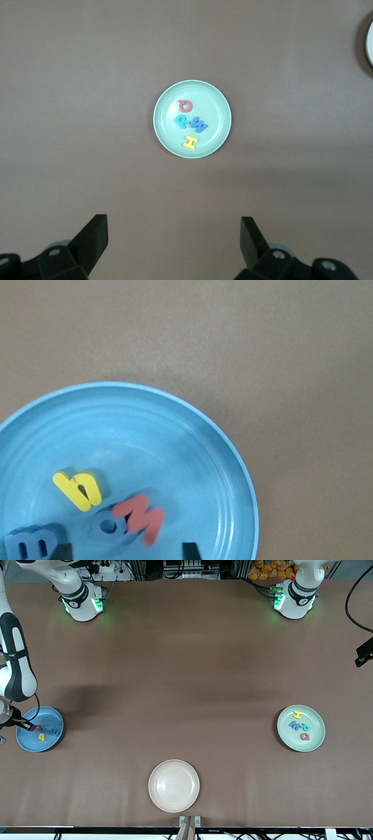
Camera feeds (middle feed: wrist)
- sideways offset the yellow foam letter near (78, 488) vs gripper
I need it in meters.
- Just about 0.036 meters to the left.
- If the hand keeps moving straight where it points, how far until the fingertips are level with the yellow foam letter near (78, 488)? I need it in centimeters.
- 5.7 centimeters along the approach axis.
